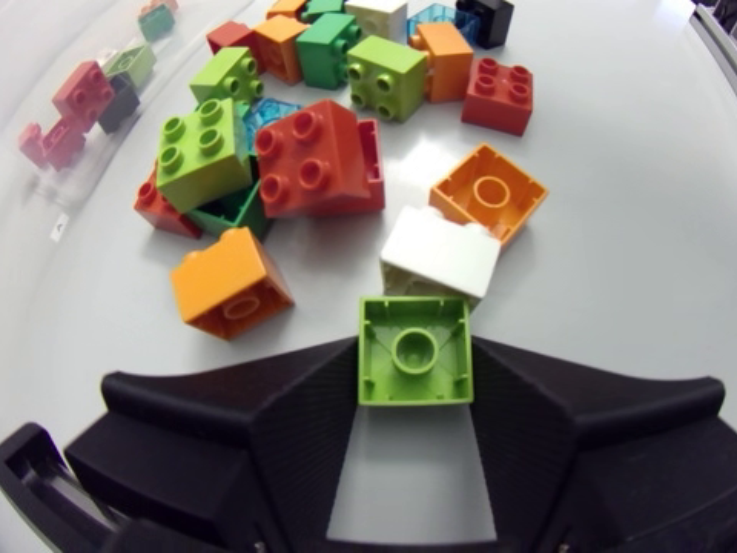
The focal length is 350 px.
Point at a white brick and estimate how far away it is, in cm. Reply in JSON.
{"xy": [439, 254], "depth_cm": 9.8}
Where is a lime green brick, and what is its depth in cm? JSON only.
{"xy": [416, 351], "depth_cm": 10.6}
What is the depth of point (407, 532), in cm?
8.9
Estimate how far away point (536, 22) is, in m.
0.214
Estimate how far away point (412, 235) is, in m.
0.100
